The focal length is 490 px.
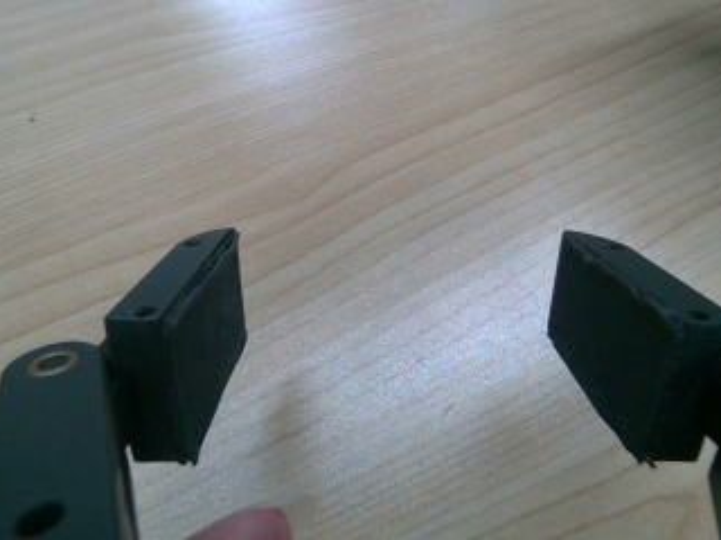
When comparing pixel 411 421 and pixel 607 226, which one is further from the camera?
pixel 607 226

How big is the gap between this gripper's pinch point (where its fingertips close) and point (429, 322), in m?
0.029

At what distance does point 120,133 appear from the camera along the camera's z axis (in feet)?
0.597

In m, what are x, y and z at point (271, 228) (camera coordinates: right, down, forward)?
(-0.028, -0.013, 0.156)

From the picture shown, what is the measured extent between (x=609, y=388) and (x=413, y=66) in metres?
0.150

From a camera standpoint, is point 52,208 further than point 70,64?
No

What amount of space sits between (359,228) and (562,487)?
3.53 inches

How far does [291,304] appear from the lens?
0.142m

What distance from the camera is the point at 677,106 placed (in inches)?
6.84

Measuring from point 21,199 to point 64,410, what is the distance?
5.46 inches

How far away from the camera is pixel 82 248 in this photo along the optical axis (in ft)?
0.512

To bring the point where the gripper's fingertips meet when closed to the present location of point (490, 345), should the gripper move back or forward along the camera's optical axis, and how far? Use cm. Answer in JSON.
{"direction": "forward", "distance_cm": 2.1}

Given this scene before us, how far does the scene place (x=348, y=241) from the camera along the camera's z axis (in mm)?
152

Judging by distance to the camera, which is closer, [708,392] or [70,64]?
[708,392]

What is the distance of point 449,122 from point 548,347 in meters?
0.089

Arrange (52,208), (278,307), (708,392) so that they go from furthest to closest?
(52,208) → (278,307) → (708,392)

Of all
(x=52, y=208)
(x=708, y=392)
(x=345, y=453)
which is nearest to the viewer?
(x=708, y=392)

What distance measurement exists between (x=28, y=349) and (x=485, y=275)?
13.3cm

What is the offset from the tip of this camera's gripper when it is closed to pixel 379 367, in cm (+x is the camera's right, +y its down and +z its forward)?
(-0.6, 2.4, 2.0)

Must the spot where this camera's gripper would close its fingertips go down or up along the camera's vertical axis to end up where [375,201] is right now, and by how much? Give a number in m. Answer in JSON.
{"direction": "up", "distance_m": 0.024}

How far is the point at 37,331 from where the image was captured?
0.142 metres

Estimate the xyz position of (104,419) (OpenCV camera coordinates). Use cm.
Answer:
(-3.2, 1.9, 6.1)

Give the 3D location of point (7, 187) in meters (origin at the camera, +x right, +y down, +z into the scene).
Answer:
(-0.123, -0.029, 0.171)

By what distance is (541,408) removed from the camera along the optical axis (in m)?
0.123

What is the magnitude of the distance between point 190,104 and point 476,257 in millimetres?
124

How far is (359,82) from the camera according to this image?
0.621 feet

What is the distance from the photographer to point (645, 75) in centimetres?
18.3
